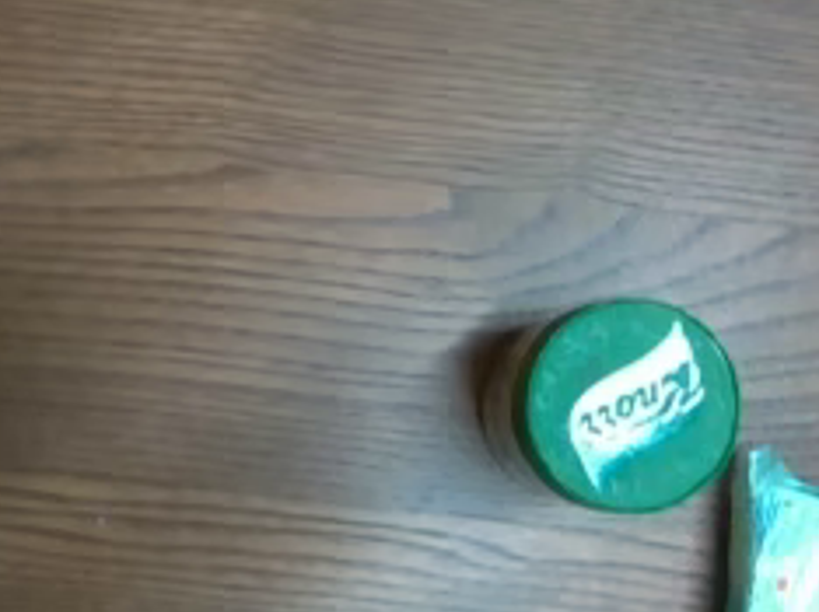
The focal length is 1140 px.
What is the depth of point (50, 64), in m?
0.425
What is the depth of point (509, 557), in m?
0.422
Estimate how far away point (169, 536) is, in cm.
41.9
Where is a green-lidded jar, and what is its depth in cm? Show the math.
Location: (610, 396)
Edge pixels: (612, 302), (612, 508)
Apparent span = 508 - 302 = 206 px
Physical span ≈ 6.1 cm
Distance = focal length · physical span / apparent span = 1140 · 6.1 / 206 = 33.8 cm
